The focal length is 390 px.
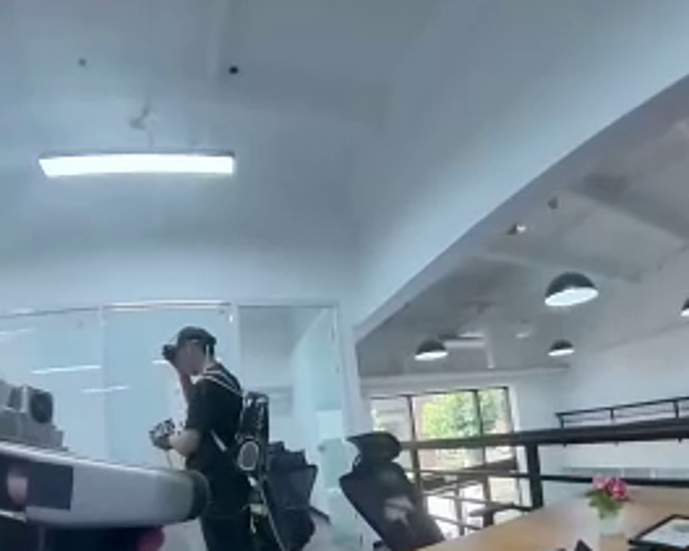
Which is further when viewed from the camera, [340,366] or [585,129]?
[340,366]

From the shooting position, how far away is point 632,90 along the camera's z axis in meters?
1.287

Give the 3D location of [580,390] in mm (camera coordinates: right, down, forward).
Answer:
(4132, 1844, 5925)

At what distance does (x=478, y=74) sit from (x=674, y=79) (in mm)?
1347

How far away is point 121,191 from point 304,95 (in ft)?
5.763

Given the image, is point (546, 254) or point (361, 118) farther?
point (546, 254)

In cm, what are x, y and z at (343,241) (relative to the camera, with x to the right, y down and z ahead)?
(-1.5, -33.2, 406.0)

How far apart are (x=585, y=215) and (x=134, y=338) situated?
4922mm

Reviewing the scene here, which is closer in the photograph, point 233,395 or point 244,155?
point 233,395

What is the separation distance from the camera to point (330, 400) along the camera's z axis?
3.682 meters

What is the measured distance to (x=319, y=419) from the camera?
148.29 inches

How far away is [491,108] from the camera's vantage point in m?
2.173

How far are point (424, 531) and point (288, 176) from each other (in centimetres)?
342.5

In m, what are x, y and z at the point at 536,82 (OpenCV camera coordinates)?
(0.870, -1.010, 1.840)

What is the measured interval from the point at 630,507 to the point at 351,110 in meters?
3.367

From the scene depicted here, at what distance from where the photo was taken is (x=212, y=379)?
1.941m

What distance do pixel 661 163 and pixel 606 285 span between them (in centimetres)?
277.4

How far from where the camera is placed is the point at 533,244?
16.404ft

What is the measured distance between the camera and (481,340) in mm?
6243

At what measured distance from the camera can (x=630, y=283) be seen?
5485 mm

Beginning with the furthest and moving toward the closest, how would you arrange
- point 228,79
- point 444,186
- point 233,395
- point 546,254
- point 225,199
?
1. point 546,254
2. point 225,199
3. point 228,79
4. point 444,186
5. point 233,395

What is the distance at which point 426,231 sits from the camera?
272.3 centimetres

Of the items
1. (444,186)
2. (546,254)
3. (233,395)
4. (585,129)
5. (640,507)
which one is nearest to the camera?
(640,507)
